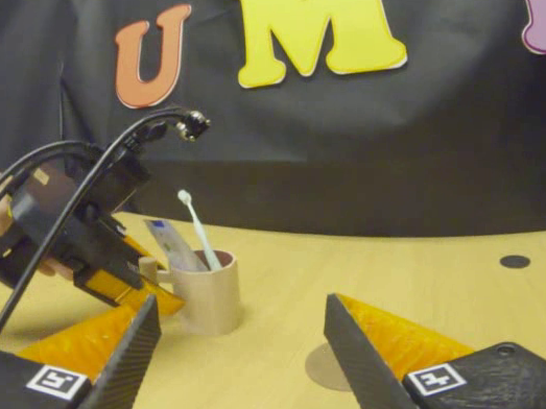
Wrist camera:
**Question:** How far away does the cup at pixel <211, 299> sit from the point where this was shot?
**Answer:** 36.2 cm

**Question:** Is the coaster at pixel <326, 367> nearer the camera than the spot at pixel <312, 210>, or is it the reverse?
**Answer:** the coaster at pixel <326, 367>

**Question:** How much further from the lens than the spot at pixel <443, 145> is the spot at pixel <5, 133>?
**Answer:** 29.6 cm

